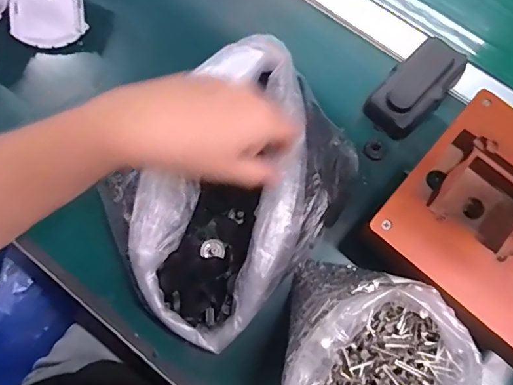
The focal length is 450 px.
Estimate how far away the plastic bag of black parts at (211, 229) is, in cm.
36.1
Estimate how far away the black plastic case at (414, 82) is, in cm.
42.8
